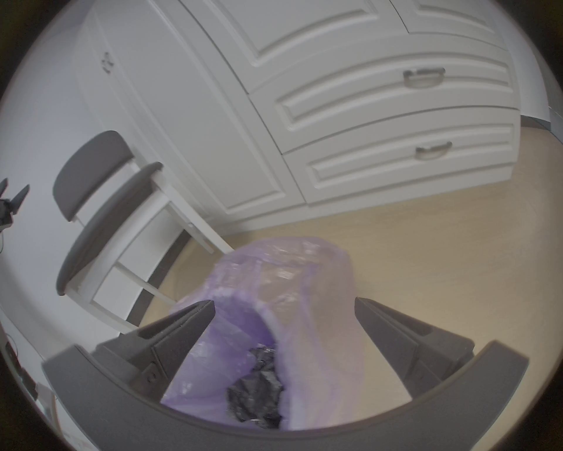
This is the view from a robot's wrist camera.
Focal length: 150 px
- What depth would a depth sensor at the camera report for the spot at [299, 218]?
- 0.572 m
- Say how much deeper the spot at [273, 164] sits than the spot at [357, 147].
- 0.097 m
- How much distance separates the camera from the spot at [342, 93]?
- 0.251 m
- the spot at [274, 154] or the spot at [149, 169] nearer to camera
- The spot at [149, 169]
